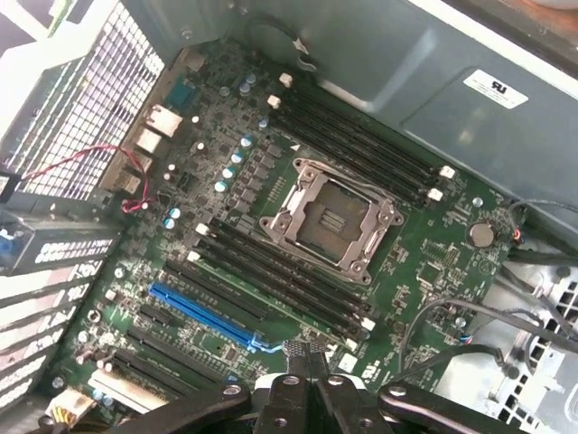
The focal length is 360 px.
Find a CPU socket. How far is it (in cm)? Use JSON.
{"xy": [334, 219], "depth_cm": 29.2}
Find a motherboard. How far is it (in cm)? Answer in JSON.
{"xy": [300, 221], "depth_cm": 28.4}
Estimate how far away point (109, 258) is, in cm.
28.8
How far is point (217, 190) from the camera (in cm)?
28.2
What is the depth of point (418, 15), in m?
0.169
